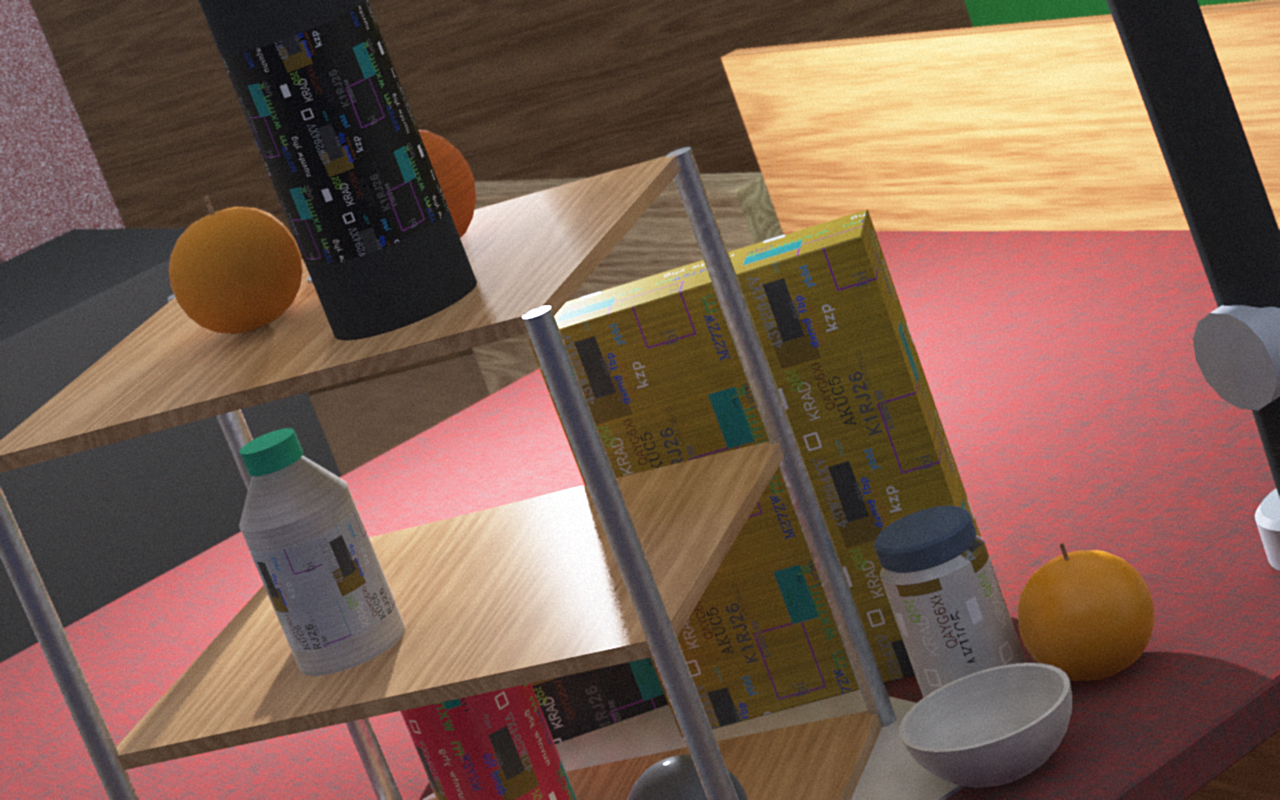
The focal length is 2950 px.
> Say whether the point at (738,235) sits closer to the lens than the bottle at (315,559) does.
A) Yes
B) No
B
> At what distance from the camera does the bowl at (990,717) appear?
A) 3.22m
B) 1.60m
B
> Looking at this photo, what's the depth of the box at (841,426)?
A) 1.15m
B) 1.68m
C) 2.47m
D) 3.61m
B
> What's the distance between the bottle at (315,559) and the jar at (945,596)?
A) 0.18m
B) 0.35m
B
> Which is nearer in depth, the point at (278,207) or the point at (79,446)?
A) the point at (278,207)
B) the point at (79,446)
B
